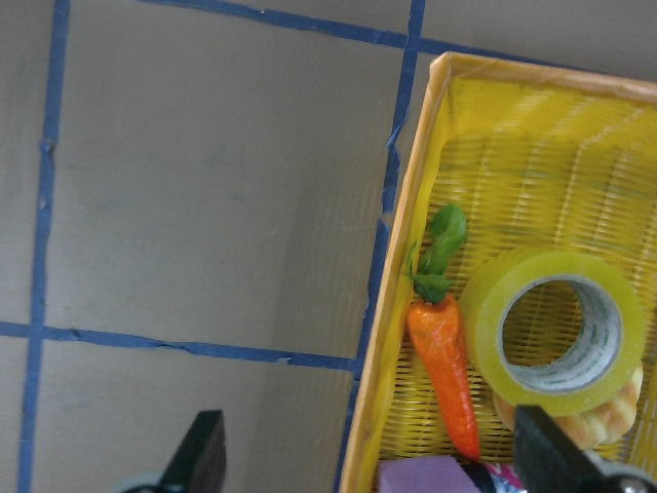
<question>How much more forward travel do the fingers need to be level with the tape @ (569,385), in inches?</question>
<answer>It's 6.0 in.</answer>
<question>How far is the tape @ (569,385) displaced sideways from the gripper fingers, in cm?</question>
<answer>14.7 cm to the right or so.</answer>
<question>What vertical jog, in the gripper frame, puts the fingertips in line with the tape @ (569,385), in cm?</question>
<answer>The gripper should go 4.9 cm down.</answer>
